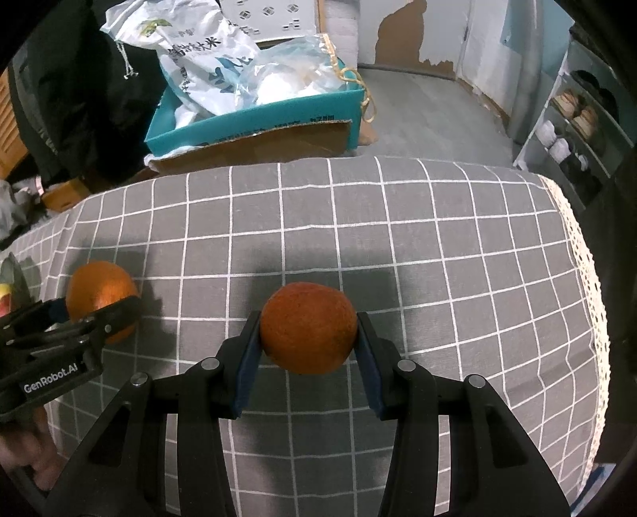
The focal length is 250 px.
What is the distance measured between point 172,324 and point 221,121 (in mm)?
280

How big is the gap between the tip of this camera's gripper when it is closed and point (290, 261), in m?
0.06

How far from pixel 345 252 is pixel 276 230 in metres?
0.05

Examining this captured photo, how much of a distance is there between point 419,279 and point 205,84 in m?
0.43

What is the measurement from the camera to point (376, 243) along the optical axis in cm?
17.5

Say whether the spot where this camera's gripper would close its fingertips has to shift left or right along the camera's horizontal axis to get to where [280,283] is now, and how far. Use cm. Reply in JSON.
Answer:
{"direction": "left", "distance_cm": 2.1}

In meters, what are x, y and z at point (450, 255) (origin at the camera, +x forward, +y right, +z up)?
(0.168, 0.110, 0.002)

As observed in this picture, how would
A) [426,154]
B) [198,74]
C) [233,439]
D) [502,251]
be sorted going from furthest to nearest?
[426,154], [198,74], [502,251], [233,439]

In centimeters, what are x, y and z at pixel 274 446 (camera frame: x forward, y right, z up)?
(12.4, -2.2, -12.2)

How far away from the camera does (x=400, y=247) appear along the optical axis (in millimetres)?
173

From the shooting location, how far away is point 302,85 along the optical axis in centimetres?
32.1

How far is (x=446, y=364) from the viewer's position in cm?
13.9

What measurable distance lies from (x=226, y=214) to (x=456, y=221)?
18.6 centimetres

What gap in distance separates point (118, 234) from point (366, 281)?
231 mm

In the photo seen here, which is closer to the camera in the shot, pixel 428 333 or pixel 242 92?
pixel 428 333

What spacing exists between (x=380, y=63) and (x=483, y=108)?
661mm

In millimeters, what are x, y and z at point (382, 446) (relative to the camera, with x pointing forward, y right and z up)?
(120, 48, -123)

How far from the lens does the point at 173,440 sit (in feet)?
0.40

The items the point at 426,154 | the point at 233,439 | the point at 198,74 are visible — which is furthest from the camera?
the point at 426,154

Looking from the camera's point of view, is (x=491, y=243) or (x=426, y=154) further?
(x=426, y=154)

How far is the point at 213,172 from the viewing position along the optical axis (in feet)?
0.62

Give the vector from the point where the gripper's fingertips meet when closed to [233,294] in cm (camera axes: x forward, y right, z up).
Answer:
(3.9, -5.4, 1.0)

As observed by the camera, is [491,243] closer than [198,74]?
Yes

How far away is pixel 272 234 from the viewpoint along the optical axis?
7.13 inches

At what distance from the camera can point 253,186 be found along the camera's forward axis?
0.611 feet

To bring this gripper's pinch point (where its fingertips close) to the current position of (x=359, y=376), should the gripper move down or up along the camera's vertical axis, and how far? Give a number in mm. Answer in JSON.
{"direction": "down", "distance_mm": 40}

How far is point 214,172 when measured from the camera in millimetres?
189
